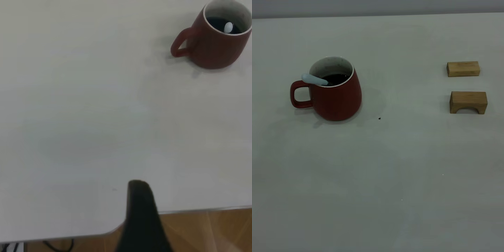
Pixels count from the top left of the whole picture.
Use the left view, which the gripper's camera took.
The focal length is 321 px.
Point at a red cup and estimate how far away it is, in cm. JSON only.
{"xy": [216, 45], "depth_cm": 52.8}
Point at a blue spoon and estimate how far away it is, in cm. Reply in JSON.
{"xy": [228, 27], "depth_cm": 56.3}
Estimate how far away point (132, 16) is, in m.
0.629
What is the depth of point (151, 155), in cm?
50.1
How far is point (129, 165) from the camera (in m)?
0.494
